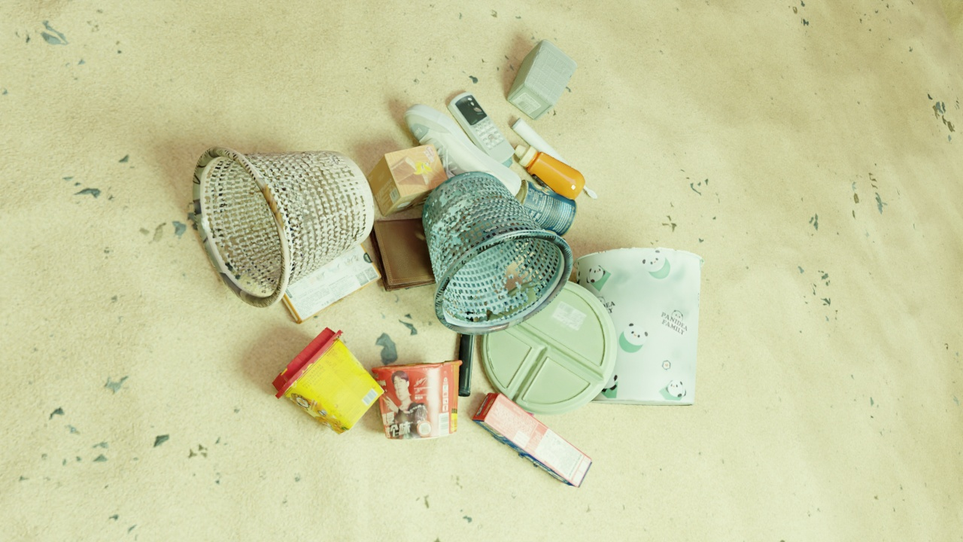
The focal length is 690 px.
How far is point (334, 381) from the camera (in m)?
0.930
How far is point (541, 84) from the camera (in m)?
1.306
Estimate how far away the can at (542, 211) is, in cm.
127.4
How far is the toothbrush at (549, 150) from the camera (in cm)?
135.4
